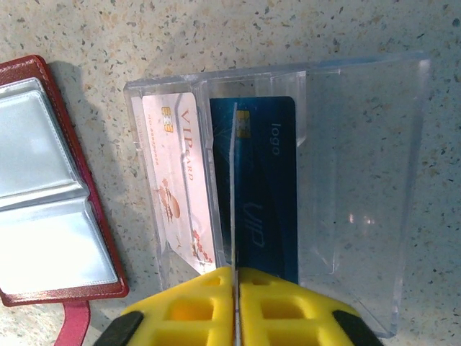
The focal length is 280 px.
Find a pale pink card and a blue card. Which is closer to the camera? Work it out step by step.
Pale pink card: at (176, 187), depth ≈ 13.8 cm
Blue card: at (266, 187), depth ≈ 10.9 cm
Depths: 10.9 < 13.8
Closer to the camera: blue card
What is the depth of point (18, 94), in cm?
15.4
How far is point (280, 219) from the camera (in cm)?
11.0
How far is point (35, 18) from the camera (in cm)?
14.8
